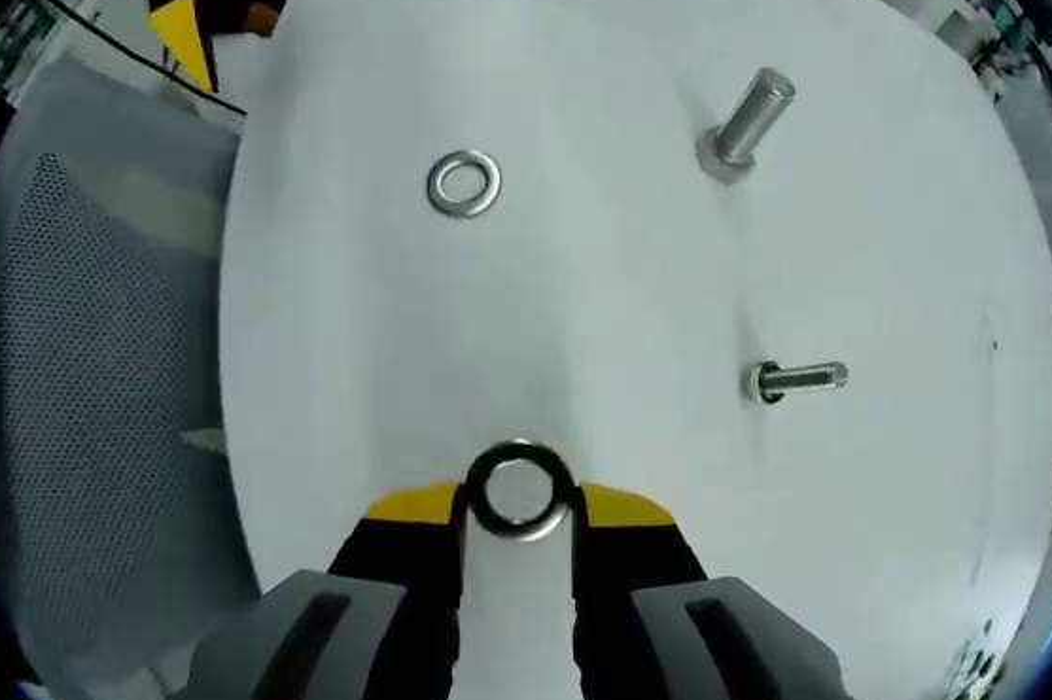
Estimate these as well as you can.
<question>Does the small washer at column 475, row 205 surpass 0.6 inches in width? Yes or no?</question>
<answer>Yes</answer>
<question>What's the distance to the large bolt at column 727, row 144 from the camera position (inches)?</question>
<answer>6.4 inches</answer>
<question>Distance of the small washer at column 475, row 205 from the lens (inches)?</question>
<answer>7.1 inches</answer>
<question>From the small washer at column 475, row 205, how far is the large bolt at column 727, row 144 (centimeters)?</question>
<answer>12.8 centimeters</answer>
